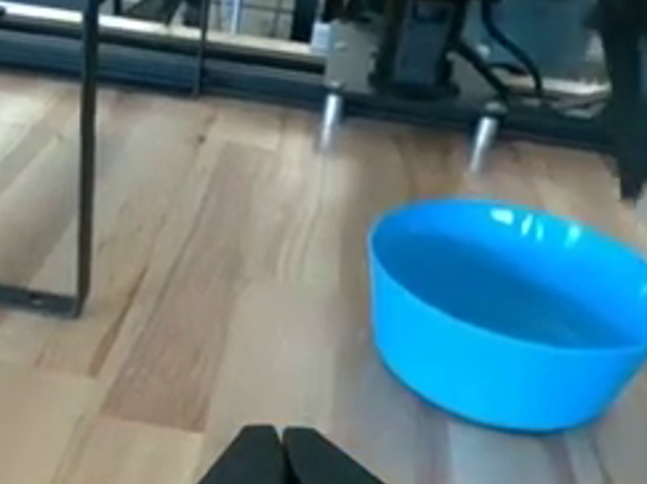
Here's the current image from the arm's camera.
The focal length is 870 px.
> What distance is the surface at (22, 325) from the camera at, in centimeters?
About 33.9 cm.
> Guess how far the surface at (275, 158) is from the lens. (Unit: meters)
About 0.543 m.
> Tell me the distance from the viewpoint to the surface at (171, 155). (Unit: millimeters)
About 523 mm.
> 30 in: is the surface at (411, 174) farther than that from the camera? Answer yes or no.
No.
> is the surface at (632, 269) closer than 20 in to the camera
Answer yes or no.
Yes.
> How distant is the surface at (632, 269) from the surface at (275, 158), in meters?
About 0.246 m.
